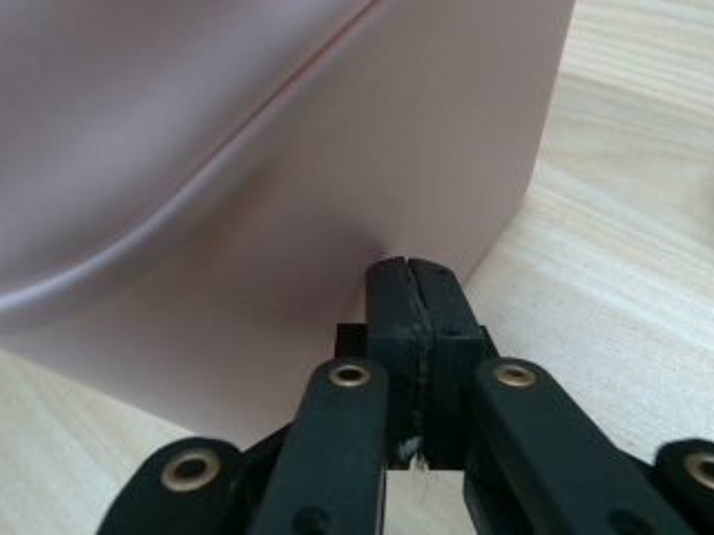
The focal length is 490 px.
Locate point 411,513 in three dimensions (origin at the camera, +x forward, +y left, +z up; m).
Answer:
(0.143, -0.016, -0.073)

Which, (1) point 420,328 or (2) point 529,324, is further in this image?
(2) point 529,324

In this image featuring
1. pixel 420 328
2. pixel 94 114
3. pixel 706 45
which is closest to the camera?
pixel 94 114

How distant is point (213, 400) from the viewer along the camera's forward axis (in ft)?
0.29

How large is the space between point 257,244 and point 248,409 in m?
0.04

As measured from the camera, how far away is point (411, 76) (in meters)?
0.07

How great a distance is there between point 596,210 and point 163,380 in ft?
0.56

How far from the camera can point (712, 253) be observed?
17.1cm

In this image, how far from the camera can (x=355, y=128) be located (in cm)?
7.3

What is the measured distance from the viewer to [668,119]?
0.20m

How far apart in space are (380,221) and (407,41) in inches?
1.29

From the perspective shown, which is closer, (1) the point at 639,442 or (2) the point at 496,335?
(1) the point at 639,442

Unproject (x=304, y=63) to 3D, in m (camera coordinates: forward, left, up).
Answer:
(0.061, 0.007, 0.026)

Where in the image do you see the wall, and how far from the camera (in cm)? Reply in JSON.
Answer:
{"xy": [400, 177], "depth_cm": 8.9}

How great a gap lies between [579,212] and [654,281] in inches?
1.47

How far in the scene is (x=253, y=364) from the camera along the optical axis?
87mm

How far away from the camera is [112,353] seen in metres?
0.07

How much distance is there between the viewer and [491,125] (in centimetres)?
11.4
